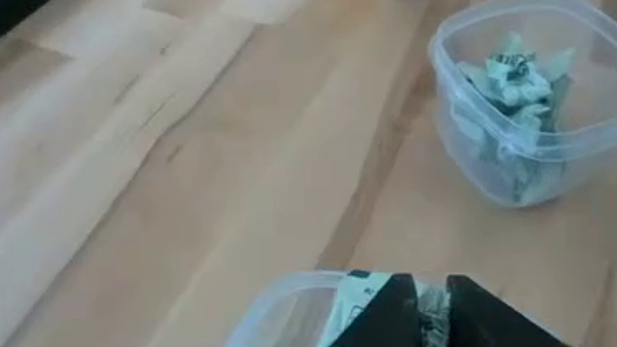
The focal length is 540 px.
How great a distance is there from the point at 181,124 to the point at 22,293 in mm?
103

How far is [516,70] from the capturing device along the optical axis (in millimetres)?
209

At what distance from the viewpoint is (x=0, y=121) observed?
288 mm

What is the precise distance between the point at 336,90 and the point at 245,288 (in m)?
0.121

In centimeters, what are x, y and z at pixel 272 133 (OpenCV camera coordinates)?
(-1.7, -2.0, 27.2)

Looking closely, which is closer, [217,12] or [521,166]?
[521,166]

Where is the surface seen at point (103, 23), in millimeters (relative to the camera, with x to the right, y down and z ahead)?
(-117, -86, 334)

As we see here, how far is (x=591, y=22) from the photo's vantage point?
312 mm

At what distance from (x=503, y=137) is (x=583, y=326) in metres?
0.082

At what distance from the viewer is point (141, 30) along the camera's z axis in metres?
0.329

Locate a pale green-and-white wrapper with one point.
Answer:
(430, 341)

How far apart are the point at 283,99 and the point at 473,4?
0.142 meters

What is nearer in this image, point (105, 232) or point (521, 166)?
point (521, 166)

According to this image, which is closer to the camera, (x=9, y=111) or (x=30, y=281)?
(x=30, y=281)

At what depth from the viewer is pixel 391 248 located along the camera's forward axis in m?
0.226

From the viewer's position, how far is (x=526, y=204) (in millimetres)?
229

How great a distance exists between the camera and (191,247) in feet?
0.768

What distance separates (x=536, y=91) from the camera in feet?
0.666
